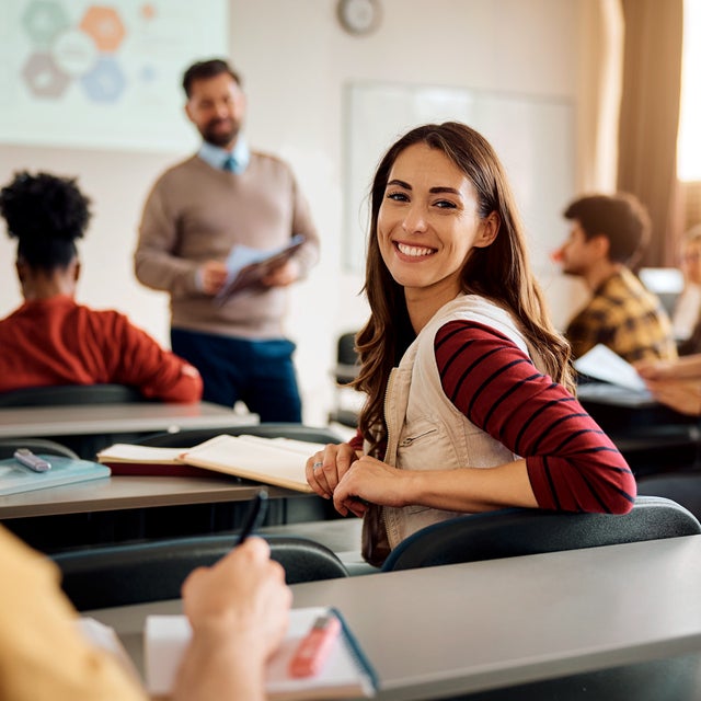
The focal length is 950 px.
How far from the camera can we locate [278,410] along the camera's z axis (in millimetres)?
3580

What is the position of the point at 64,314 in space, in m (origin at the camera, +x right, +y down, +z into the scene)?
(-0.84, -0.10, 2.79)

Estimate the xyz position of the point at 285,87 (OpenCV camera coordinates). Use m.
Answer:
(-0.41, -1.65, 5.97)

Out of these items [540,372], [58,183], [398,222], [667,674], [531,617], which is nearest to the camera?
[531,617]

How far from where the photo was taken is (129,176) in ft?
18.2

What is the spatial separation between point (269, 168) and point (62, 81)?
6.68ft

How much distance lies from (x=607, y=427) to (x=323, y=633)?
271 cm

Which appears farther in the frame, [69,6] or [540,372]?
[69,6]

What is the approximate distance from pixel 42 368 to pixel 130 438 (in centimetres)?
40

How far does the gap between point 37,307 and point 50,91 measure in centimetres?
287

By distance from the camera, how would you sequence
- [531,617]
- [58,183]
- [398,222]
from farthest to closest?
[58,183], [398,222], [531,617]

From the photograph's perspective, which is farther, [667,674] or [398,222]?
[398,222]

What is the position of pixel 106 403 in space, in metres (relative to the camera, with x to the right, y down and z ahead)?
(-0.69, 0.15, 2.69)

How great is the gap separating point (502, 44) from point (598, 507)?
6.17 meters

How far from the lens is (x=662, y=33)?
6.79m

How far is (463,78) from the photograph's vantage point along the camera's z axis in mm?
6789

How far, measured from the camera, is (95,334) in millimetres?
2795

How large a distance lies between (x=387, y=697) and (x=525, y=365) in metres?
0.64

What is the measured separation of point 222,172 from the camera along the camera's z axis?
3.75 meters

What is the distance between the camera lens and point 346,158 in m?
6.37

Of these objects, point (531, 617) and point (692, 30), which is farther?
point (692, 30)

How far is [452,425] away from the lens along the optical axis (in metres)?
1.46

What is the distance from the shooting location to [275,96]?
5.95 m
